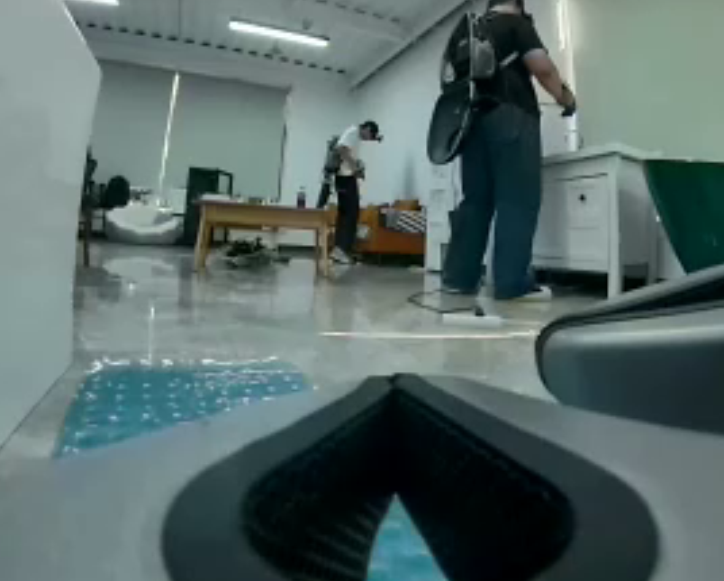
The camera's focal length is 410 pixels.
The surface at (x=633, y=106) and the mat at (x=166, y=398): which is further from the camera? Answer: The surface at (x=633, y=106)
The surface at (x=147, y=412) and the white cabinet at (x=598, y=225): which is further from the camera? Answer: The white cabinet at (x=598, y=225)
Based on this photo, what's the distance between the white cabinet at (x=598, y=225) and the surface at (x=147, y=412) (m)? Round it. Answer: 2.14 meters
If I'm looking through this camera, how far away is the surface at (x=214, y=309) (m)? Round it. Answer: 1.42 meters
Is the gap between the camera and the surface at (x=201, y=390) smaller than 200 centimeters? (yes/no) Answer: Yes
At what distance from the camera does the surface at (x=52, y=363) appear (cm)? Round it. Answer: 63 centimeters
